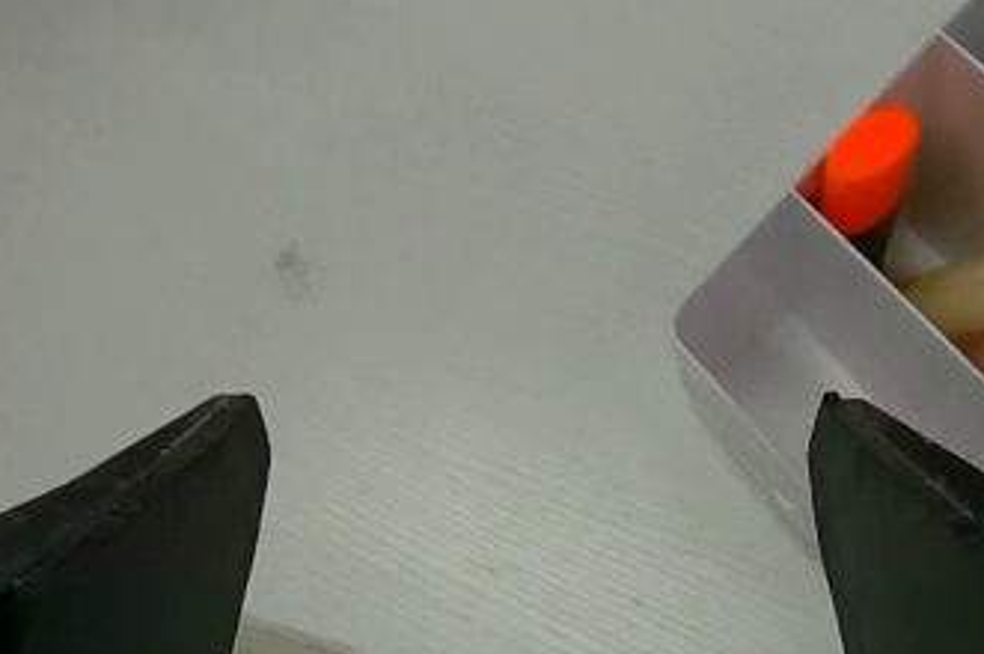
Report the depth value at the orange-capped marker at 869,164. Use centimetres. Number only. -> 29.3
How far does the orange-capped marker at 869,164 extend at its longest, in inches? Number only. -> 1.5
